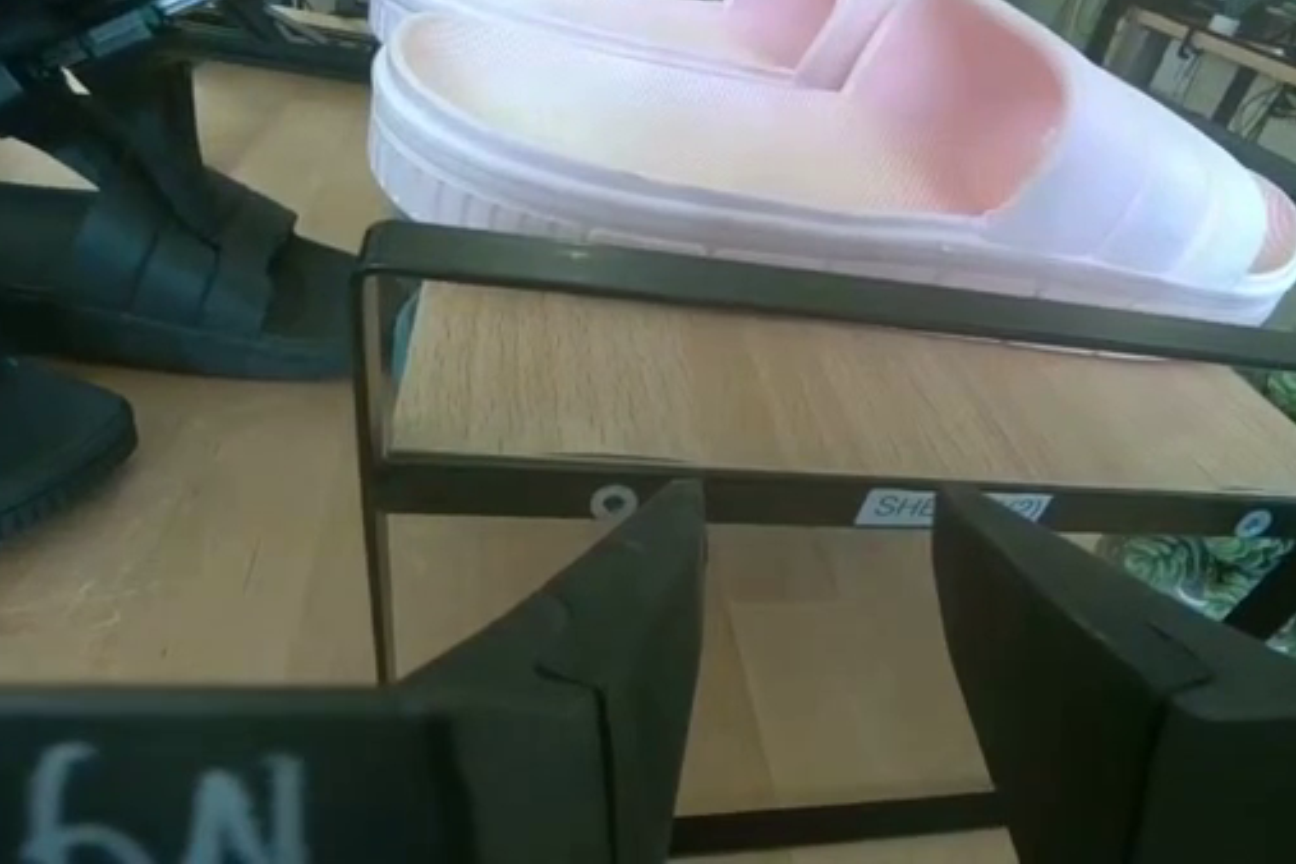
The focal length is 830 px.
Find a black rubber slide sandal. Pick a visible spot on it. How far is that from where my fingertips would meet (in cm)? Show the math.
Where the fingertips would meet: pixel (807, 541), depth ~ 10.9 cm
Black rubber slide sandal: pixel (106, 287), depth ~ 31.4 cm
Ahead = object depth - fingertip depth = 31.4 - 10.9 = 20.5 cm
Right of the fingertips ~ -24.9 cm
Down from the fingertips ~ -6.2 cm
Straight-line distance = sqrt(ahead**2 + right**2 + down**2) = sqrt(20.5**2 + (-24.9)**2 + (-6.2)**2) = 32.8 cm
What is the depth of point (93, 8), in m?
0.28
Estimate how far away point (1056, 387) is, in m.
0.17
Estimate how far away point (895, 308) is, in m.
0.12
